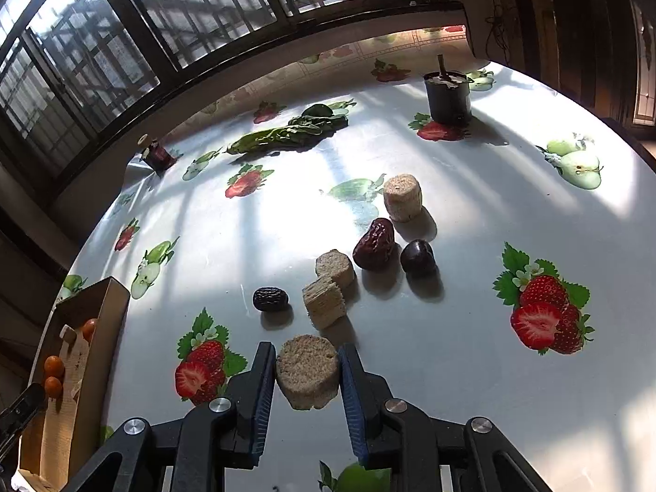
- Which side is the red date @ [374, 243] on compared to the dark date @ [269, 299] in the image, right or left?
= right
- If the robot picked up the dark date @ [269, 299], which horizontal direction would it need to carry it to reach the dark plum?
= right
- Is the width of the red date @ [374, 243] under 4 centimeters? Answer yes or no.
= Yes.
